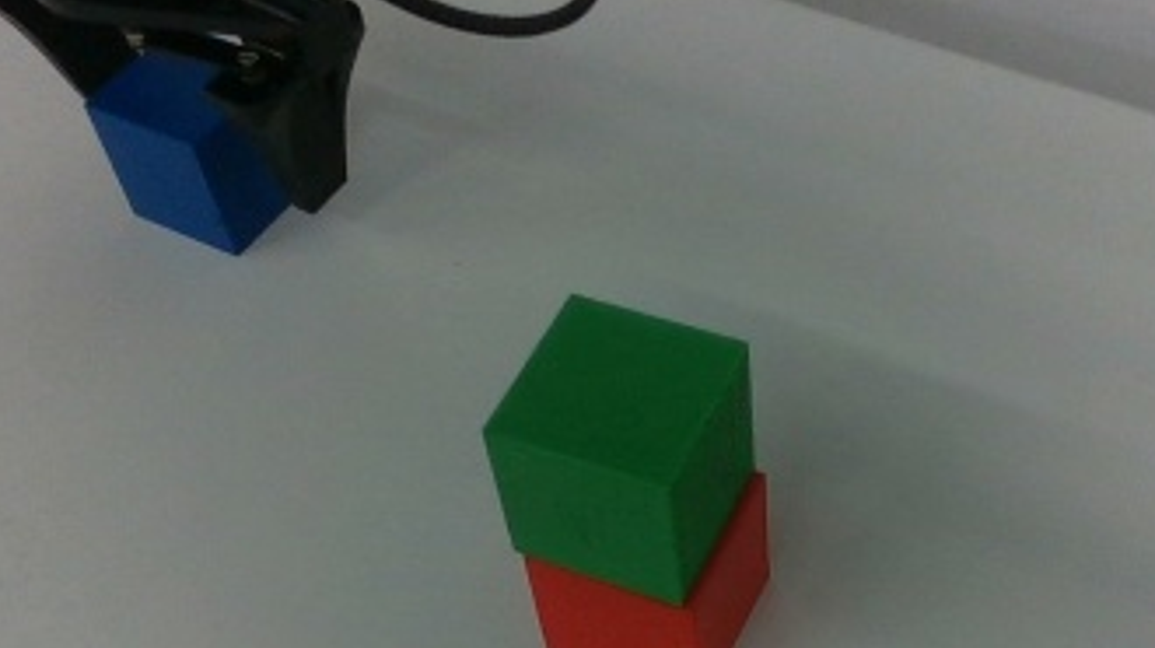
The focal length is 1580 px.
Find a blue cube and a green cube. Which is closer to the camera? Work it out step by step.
Blue cube: pixel (197, 180), depth ≈ 53.9 cm
Green cube: pixel (617, 432), depth ≈ 37.9 cm
Depths: 37.9 < 53.9
Closer to the camera: green cube
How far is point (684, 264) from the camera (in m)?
0.538
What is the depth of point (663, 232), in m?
0.547
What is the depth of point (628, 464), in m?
0.374
